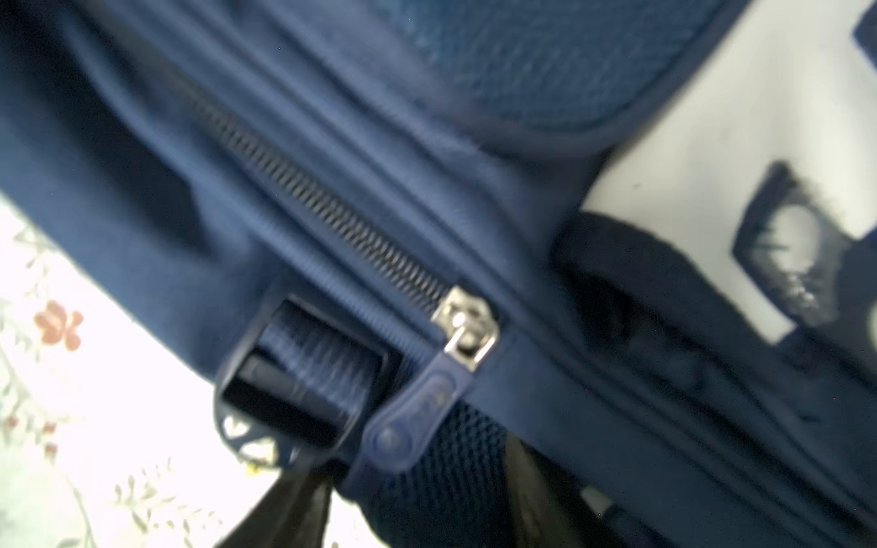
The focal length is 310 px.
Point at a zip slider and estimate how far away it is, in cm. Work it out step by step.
Location: (403, 425)
Endpoints: (379, 469), (482, 299)
Apparent span = √((482 − 379)² + (469 − 299)²) = 199 px
Actual span ≈ 4.3 cm
Depth = focal length × actual span ÷ apparent span = 310 × 4.3 ÷ 199 = 6.7 cm
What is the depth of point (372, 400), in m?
0.070
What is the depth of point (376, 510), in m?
0.075
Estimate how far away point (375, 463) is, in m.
0.070
